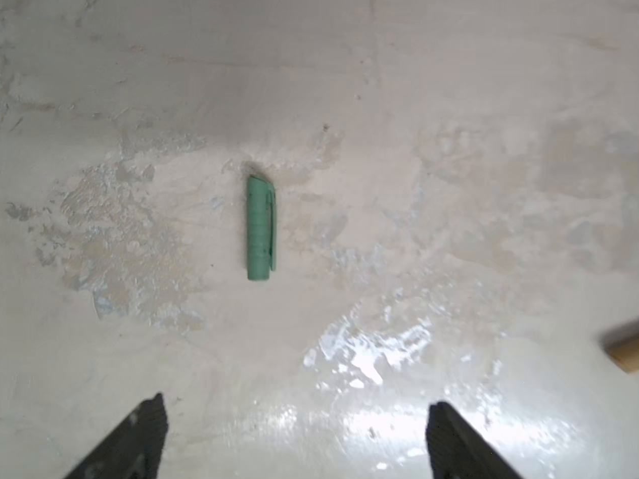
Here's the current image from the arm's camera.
Estimate depth: the spot at pixel [216, 206]. Report lengths in cm.
about 20.5 cm
Can you tell if the short green pen cap near [261, 226] is more than 10 cm away from the camera? Return a boolean.
true
Quick check: how far is the short green pen cap near [261, 226] from the spot at pixel [320, 269] in cm?
about 4.4 cm
